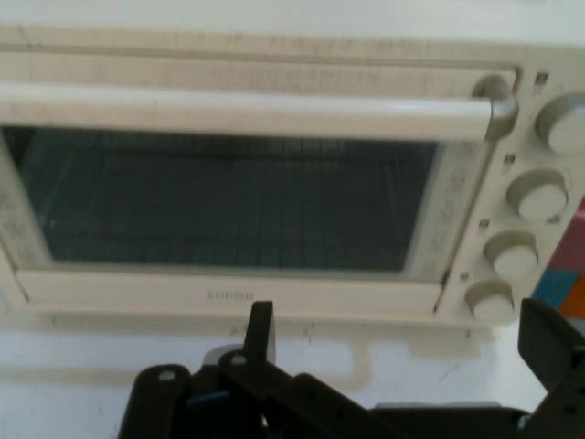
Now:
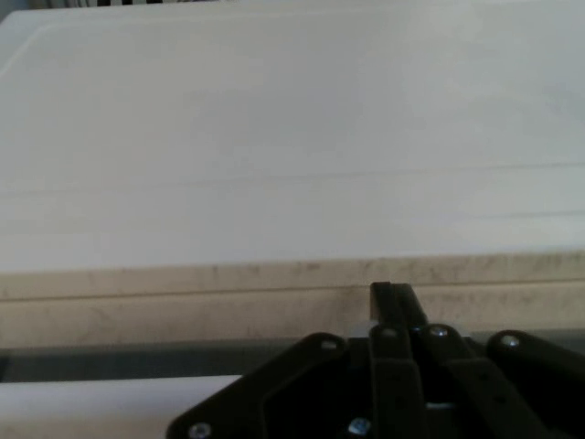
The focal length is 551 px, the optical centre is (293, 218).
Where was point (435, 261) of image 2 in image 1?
[314, 35]
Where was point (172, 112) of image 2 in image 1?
out of view
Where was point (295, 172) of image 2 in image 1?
out of view
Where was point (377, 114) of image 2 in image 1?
out of view
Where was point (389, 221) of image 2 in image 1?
[292, 16]
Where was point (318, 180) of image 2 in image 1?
out of view
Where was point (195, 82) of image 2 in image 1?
out of view
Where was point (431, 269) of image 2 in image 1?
[312, 42]
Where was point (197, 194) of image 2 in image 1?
out of view
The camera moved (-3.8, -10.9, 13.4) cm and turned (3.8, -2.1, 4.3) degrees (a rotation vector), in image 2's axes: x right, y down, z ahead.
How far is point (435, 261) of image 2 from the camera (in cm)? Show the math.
Match in image 1: (314, 35)
Lens distortion: small
Without the rotation = (314, 35) rotated by (-3.8, 2.1, -4.3) degrees = (321, 73)
Shift in y = 73 - 261 = -188 px
Pixels from centre = 73 - 218 = -145 px
Depth = (focal length * move down - pixels from centre * move ahead) / shift = (551 * (-10.9) - (-145) * 13.4) / (-188) = (-6005.9 - (-1943)) / (-188) = -4062.9 / (-188) = 21.6 cm
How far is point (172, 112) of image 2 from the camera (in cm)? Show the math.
Match in image 1: out of view, so can't triangulate
Depth by eye: about 33.2 cm
